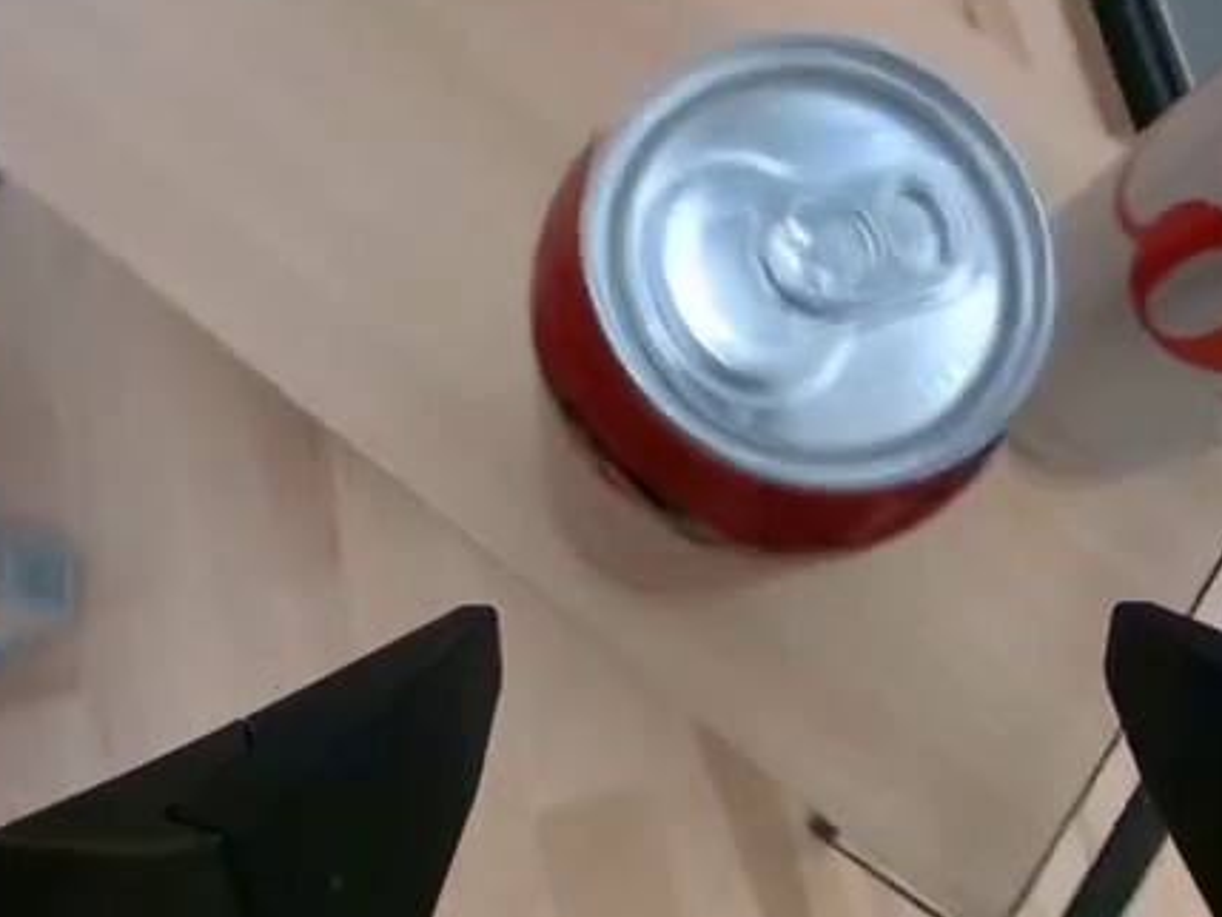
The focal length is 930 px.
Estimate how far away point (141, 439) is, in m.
0.337
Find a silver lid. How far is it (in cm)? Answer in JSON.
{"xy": [890, 348], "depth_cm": 12.6}
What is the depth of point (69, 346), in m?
0.338
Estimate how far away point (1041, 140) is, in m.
0.258
